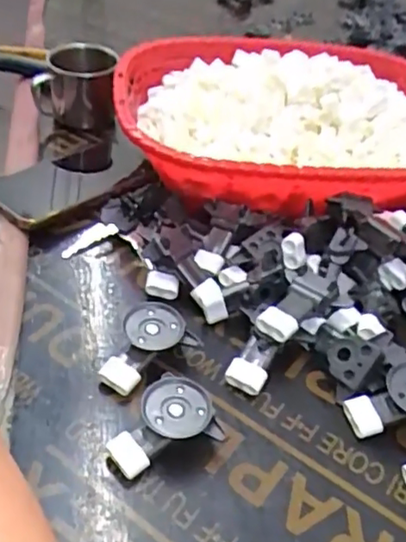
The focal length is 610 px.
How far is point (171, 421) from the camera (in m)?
0.366
